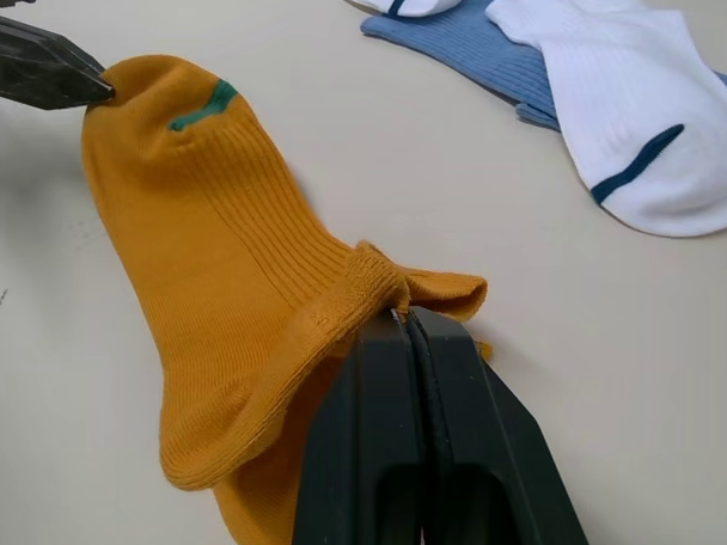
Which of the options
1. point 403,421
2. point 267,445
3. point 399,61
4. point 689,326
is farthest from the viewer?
point 399,61

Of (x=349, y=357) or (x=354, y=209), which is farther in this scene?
(x=354, y=209)

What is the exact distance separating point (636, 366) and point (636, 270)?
4.1cm

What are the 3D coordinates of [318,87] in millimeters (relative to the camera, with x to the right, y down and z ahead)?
(-26, -109, 275)

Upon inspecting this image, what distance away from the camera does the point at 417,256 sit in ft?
0.628

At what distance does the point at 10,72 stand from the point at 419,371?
8.45 inches

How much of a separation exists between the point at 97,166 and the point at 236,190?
0.064 meters

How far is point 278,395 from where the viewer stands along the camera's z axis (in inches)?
3.74

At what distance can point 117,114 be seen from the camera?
0.201 m

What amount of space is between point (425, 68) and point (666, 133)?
0.458 feet

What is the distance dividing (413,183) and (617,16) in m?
0.164

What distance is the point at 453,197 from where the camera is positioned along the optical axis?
21.0 cm

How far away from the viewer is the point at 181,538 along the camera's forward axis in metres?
0.135

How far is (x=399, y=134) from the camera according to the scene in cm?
24.1

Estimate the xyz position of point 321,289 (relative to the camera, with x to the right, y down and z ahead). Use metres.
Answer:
(-0.015, 0.006, 0.167)

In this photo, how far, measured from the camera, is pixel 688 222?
0.597 feet

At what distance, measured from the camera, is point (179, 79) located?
0.206 metres

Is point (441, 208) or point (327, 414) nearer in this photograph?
point (327, 414)

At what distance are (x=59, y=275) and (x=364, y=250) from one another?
0.576 ft

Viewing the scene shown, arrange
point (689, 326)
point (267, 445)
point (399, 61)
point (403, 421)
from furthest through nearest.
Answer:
point (399, 61), point (689, 326), point (267, 445), point (403, 421)

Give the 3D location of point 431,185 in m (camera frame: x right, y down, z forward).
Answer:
(0.031, -0.040, 0.216)

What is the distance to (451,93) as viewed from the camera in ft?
0.845

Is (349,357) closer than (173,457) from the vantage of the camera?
Yes
